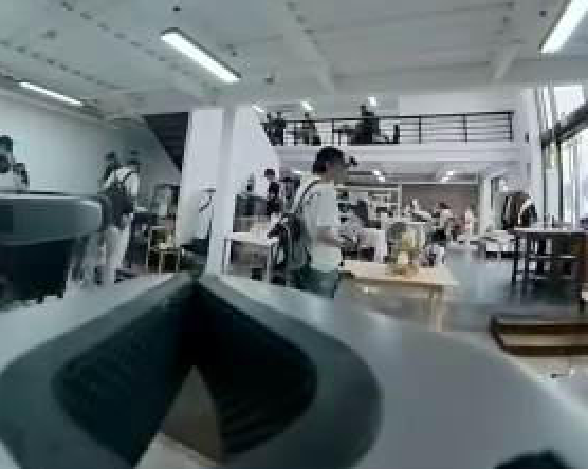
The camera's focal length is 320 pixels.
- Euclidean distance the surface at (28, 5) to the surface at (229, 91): 2.92 m
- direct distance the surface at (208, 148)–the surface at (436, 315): 4.03 m
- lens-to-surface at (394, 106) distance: 6.21 m
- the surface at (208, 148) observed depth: 5.09 m
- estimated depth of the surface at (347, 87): 3.74 m
